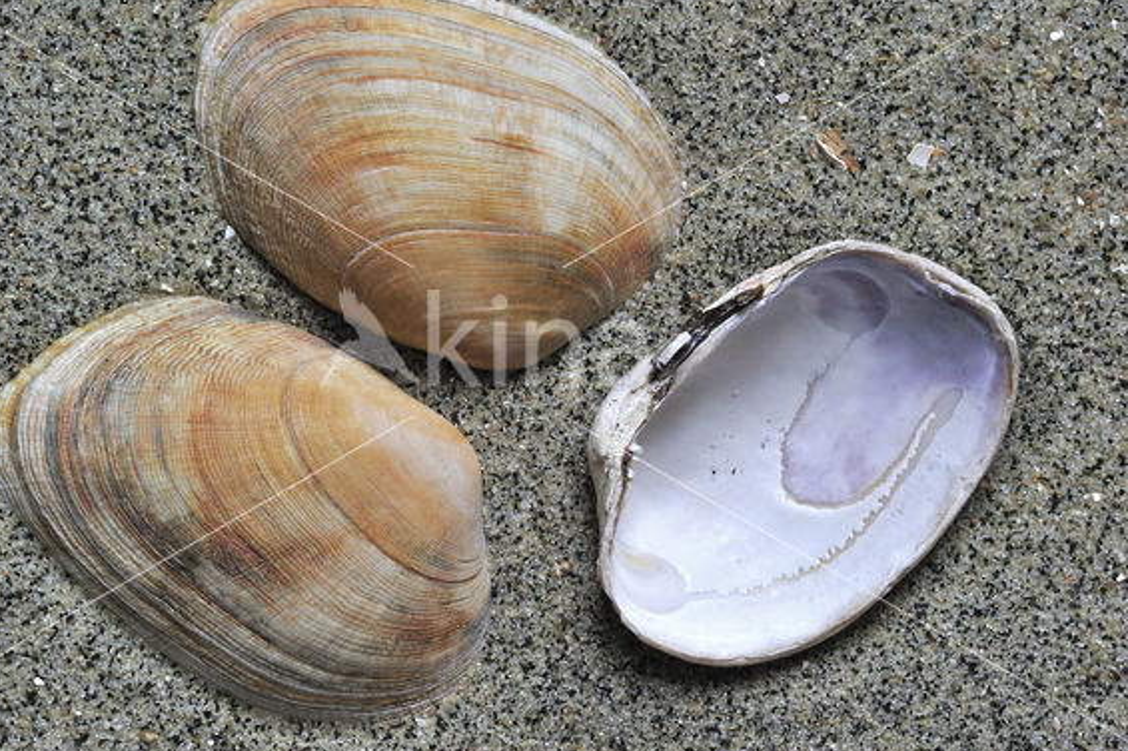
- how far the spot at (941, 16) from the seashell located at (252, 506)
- approx 0.056 m
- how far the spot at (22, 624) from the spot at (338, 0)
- approx 0.046 m
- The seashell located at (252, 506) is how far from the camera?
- It's 0.104 m away.
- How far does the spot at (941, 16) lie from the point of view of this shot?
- 0.110 m from the camera.
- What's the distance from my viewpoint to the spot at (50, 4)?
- The camera is 0.108 m from the spot at (50, 4).
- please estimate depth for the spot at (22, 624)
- 0.109 m or so.
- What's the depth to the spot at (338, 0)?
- It's 0.106 m away.
